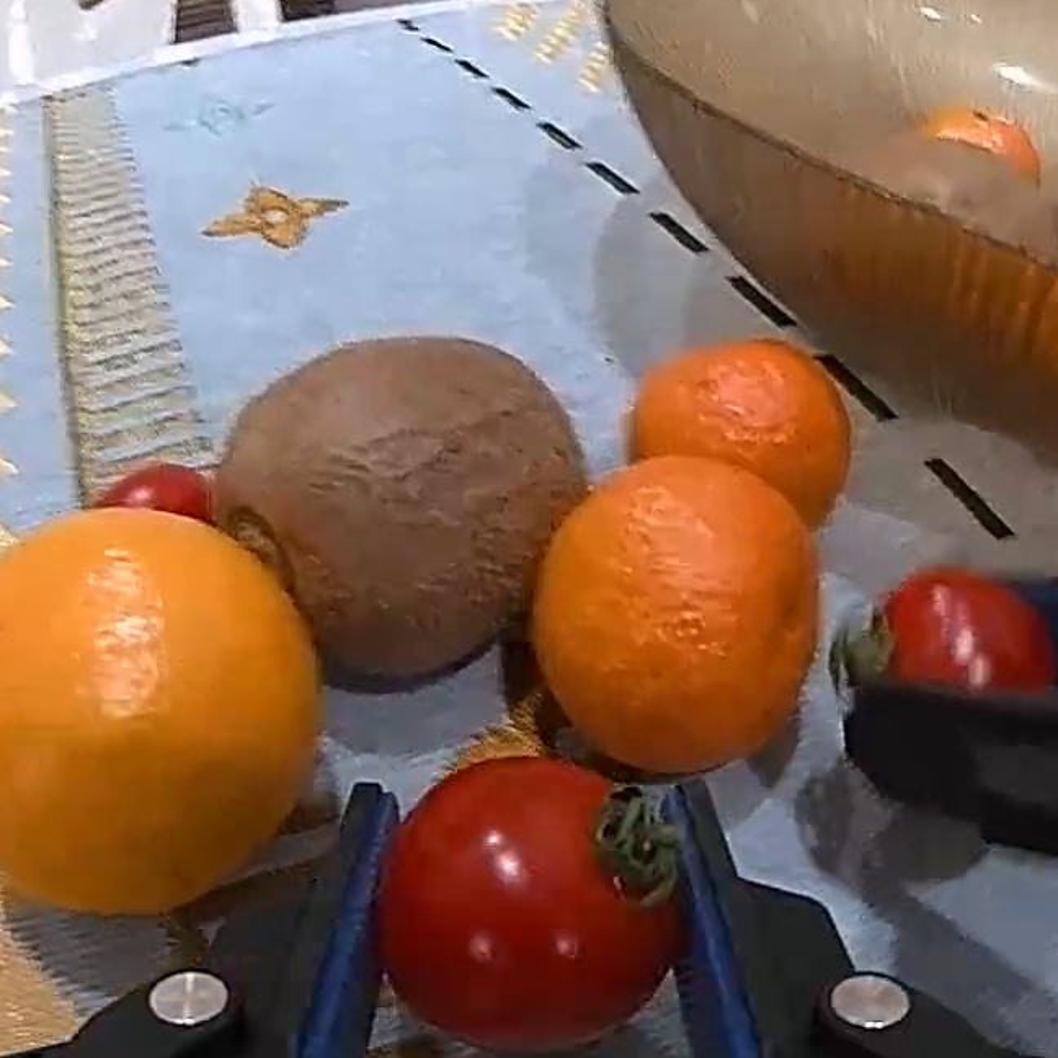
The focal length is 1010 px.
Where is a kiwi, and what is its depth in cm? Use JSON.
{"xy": [400, 480], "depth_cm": 14.0}
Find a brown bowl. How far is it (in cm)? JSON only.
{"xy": [771, 59], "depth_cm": 28.6}
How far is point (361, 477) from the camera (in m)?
0.140
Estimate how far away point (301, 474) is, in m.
0.140
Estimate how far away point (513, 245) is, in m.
0.272
